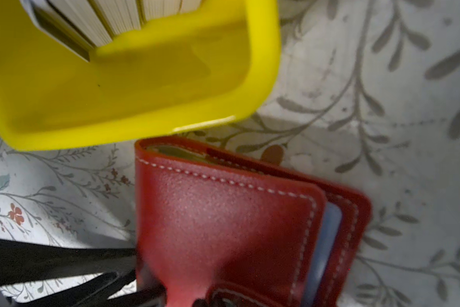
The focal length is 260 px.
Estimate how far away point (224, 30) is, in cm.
8.6
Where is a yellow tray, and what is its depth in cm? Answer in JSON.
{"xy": [183, 75], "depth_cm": 9.7}
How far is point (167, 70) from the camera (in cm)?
9.9
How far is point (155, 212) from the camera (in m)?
0.10
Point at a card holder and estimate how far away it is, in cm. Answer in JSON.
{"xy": [230, 213], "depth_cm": 8.6}
